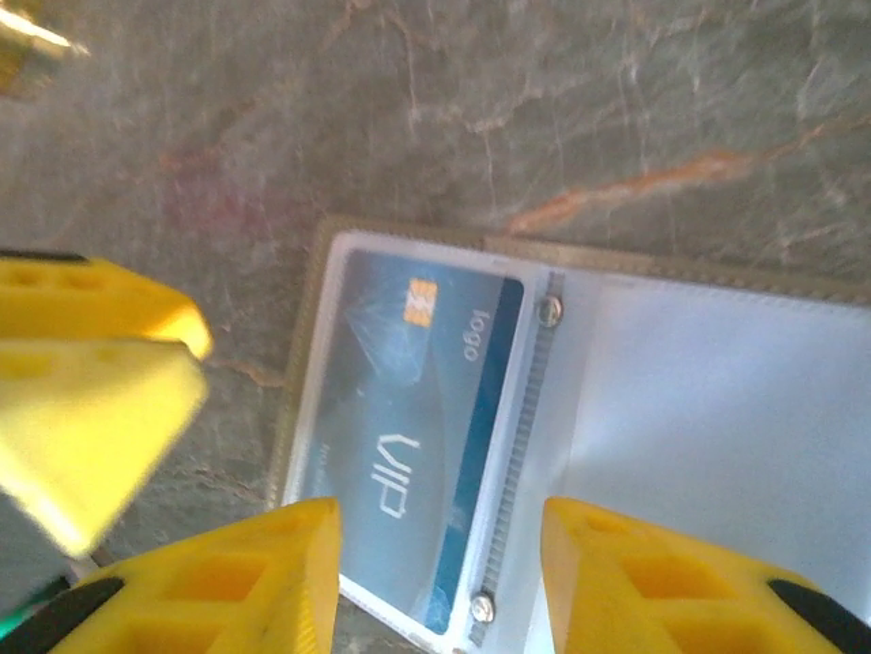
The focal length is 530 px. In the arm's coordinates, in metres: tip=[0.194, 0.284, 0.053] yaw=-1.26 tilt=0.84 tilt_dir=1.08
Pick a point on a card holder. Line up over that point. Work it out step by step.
Card holder: at (708, 410)
Going straight down, the gripper lands at: (533, 491)
Error right in the picture ≈ 0.036 m
Error up in the picture ≈ 0.019 m
Picture right, in the arm's axes = (cos(yaw), sin(yaw)) = (cos(-1.26), sin(-1.26)) = (0.306, -0.952)
Picture up, in the arm's axes = (-sin(yaw), cos(yaw)) = (0.952, 0.306)
Move = error right × picture right + error up × picture up = 0.036 × (0.306, -0.952) + 0.019 × (0.952, 0.306) = (0.029, -0.028) m
Goal = tip + move = (0.194, 0.284) + (0.029, -0.028) = (0.223, 0.256) m
Length of the move = √(0.029² + (-0.028)²) = 0.040 m
Lined up before moving (within 0.02 m)? 0.040 ≥ 0.02, so no
